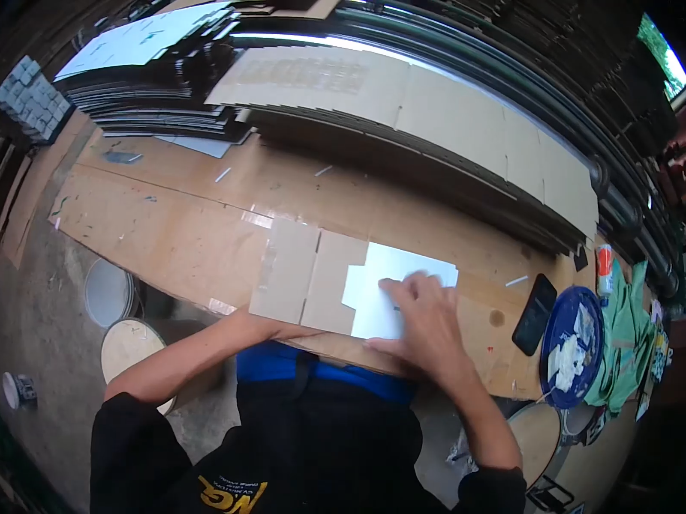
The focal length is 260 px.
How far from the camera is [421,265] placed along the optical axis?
405mm

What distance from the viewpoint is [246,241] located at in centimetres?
40.8

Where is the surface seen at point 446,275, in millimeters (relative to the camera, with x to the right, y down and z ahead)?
(172, 30, 414)

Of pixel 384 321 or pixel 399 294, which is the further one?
pixel 384 321

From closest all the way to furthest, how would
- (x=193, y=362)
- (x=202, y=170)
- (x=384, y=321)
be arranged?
1. (x=193, y=362)
2. (x=384, y=321)
3. (x=202, y=170)

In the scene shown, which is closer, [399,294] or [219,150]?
[399,294]

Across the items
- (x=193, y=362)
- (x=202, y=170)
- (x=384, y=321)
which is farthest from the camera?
(x=202, y=170)

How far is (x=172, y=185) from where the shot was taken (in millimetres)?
429

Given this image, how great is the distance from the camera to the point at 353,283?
0.379 m

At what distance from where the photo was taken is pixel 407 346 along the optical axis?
0.307 metres

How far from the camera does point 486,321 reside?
42.5cm

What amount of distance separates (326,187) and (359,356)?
0.941ft

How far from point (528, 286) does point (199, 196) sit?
0.671 m

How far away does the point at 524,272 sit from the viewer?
0.456 meters

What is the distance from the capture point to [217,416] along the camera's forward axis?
970mm

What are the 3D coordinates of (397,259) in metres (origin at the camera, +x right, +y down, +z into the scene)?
(0.083, 0.004, 0.401)

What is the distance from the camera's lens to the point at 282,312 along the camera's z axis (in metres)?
0.345

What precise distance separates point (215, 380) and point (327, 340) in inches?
37.12

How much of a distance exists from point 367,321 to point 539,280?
1.297 feet

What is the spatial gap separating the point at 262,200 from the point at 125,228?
30.3cm

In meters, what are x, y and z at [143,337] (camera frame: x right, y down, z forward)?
(-0.644, 0.263, 0.646)

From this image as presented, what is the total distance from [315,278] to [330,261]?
33 mm
